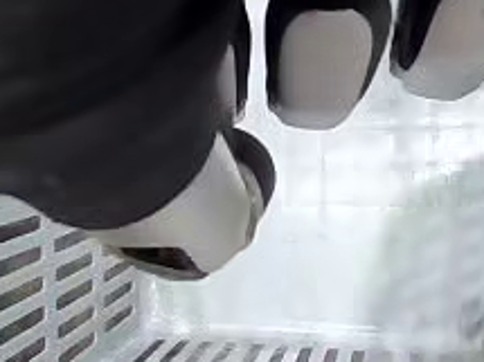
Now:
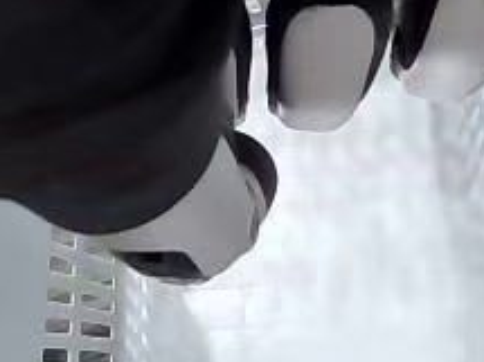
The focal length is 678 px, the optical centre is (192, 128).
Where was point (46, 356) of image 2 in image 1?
hidden
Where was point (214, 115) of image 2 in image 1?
on the gripper
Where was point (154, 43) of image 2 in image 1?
on the gripper
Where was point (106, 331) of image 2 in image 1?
hidden
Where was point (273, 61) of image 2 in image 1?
on the gripper
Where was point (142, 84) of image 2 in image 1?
on the gripper
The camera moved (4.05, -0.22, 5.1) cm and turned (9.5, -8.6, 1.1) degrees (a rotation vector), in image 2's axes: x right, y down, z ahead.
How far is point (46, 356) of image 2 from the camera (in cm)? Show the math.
Match in image 1: hidden, so can't triangulate
Estimated depth ≈ 29.0 cm
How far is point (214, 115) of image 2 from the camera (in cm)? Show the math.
Match in image 1: it moves with the camera, so can't triangulate
Estimated depth ≈ 7.7 cm
